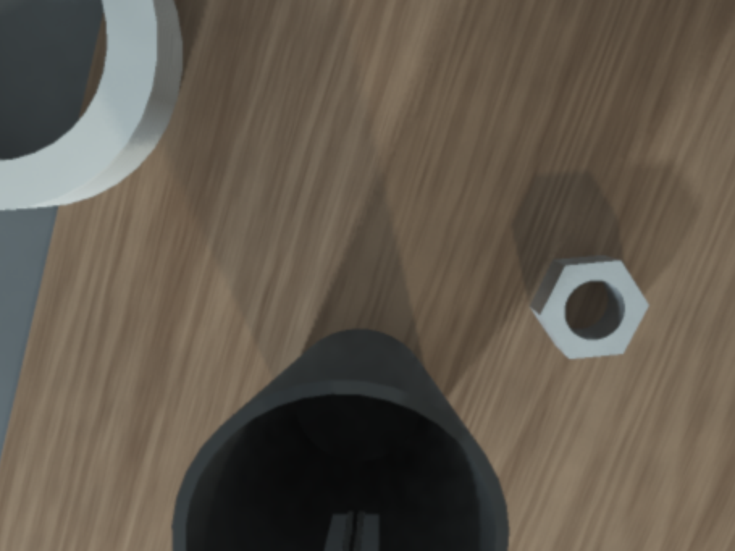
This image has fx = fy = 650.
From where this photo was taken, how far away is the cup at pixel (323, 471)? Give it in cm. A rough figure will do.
22 centimeters

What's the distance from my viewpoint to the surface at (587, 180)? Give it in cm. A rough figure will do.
22 centimeters

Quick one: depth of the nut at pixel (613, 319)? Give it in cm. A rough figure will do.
22 centimeters

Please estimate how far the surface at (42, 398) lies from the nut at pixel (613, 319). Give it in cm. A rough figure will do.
20 centimeters

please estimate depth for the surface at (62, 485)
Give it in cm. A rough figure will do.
24 centimeters

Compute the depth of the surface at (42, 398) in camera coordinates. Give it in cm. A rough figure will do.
24 centimeters

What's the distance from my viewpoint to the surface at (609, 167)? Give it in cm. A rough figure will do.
22 centimeters

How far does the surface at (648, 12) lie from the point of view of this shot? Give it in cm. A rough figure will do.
21 centimeters

